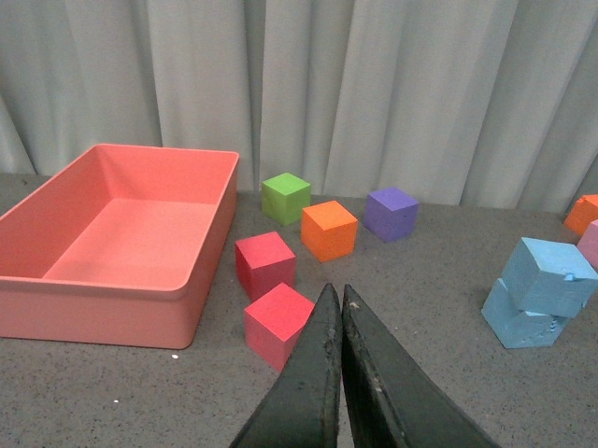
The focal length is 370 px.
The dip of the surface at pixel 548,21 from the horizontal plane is 90 degrees.
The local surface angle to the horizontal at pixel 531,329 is 85 degrees.
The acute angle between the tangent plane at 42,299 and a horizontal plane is 83 degrees.
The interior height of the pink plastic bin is 0.100 m.
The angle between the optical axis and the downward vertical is 58 degrees.
